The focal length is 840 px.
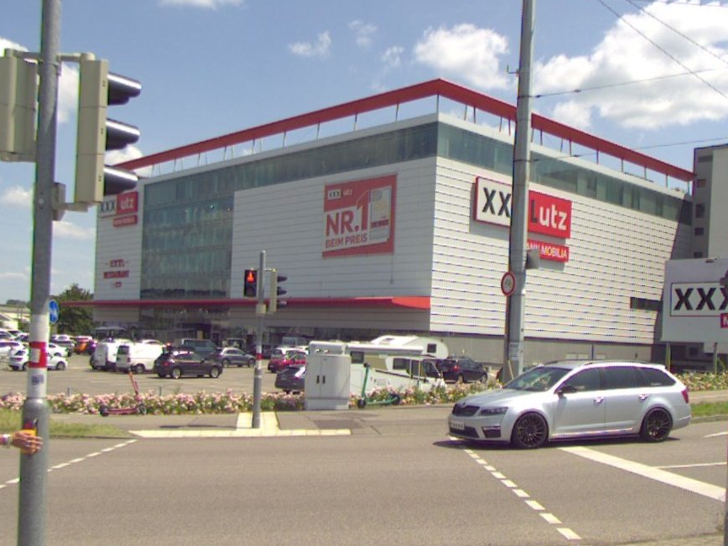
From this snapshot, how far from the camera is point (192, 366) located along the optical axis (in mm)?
52207

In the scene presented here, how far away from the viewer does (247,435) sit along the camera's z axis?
1585 cm

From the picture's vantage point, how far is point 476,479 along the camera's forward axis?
997cm

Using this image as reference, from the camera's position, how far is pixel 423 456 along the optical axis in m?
12.4

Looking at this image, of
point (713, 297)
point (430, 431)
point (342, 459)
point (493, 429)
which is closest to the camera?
point (342, 459)

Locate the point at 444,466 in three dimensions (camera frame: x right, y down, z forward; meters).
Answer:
(1.08, 2.51, 11.12)

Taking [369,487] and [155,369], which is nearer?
[369,487]

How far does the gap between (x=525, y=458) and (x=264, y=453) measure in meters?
3.92

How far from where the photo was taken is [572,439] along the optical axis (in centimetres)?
1486

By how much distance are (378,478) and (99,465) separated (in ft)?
13.1

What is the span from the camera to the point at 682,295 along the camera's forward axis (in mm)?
44879

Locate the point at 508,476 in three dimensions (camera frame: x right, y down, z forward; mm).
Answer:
(1783, 2425, 10243)

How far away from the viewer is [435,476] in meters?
10.2

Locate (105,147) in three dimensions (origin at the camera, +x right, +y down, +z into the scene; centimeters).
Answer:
(-153, -71, 498)

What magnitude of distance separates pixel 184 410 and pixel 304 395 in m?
3.19

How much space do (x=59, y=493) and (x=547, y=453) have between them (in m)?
7.37

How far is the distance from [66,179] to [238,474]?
600 cm

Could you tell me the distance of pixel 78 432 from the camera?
1560 centimetres

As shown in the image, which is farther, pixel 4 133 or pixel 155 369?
pixel 155 369

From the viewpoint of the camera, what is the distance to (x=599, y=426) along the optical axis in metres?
14.4

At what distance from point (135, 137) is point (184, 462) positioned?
730 centimetres

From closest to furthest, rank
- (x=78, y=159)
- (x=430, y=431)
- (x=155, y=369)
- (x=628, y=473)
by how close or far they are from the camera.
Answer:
(x=78, y=159), (x=628, y=473), (x=430, y=431), (x=155, y=369)

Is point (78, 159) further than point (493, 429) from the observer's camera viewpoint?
No
